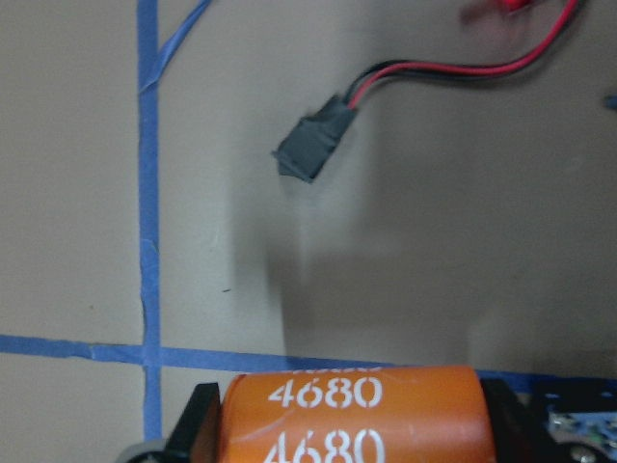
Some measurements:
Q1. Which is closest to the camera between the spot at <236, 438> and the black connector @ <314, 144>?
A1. The spot at <236, 438>.

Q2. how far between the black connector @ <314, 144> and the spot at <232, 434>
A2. Approximately 11.4 cm.

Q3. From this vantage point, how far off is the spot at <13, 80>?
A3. Approximately 21.4 cm.

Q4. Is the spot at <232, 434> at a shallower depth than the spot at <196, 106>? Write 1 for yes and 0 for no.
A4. 1

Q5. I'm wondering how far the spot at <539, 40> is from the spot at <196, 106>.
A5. Approximately 15.0 cm.

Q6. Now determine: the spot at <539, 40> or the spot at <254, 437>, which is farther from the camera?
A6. The spot at <539, 40>.

